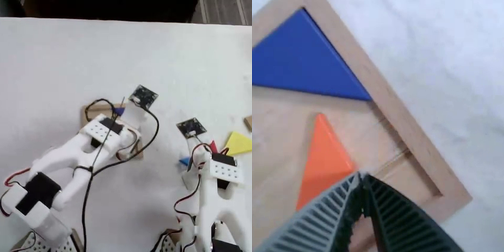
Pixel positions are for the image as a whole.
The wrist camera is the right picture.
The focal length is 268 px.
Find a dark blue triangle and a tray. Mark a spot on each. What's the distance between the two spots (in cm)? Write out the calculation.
Dark blue triangle: at (300, 61), depth ≈ 12.0 cm
Tray: at (396, 118), depth ≈ 12.4 cm
Offset across the image ≈ 5.0 cm
Depth offset = 12.4 − 12.0 = 0.4 cm
Distance = √(offset across the image² + depth offset²) = √(5.0² + 0.4²) = 5.0 cm
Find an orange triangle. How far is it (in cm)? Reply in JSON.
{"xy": [324, 162], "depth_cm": 12.6}
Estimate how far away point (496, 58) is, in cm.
12.1
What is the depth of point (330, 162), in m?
0.125
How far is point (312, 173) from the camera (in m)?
0.127
